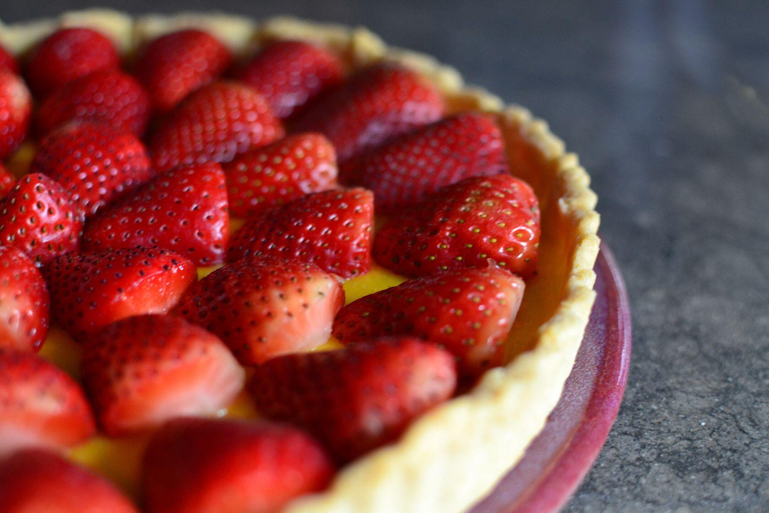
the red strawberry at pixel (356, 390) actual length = 0.036 m
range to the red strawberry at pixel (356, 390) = 0.216 m
